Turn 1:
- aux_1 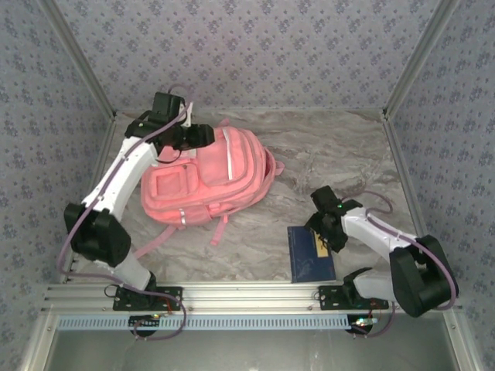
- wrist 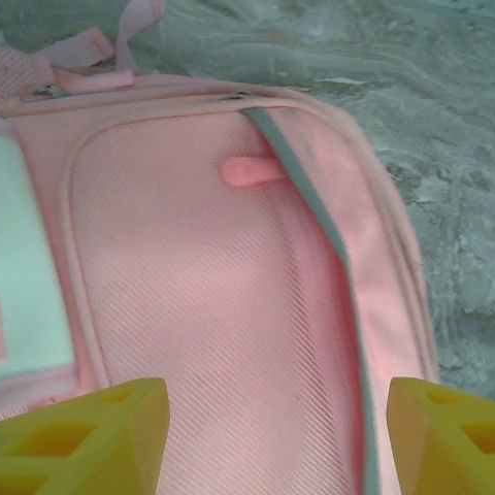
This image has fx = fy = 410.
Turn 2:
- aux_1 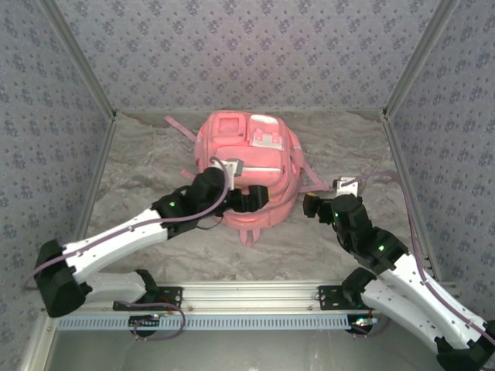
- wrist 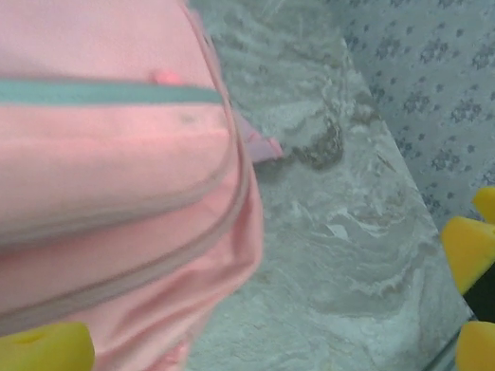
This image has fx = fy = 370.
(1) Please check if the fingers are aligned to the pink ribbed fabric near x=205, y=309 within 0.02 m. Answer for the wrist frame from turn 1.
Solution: No
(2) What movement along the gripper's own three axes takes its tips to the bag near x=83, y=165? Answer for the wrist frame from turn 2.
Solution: 0.080 m left, 0.019 m up, 0.077 m forward
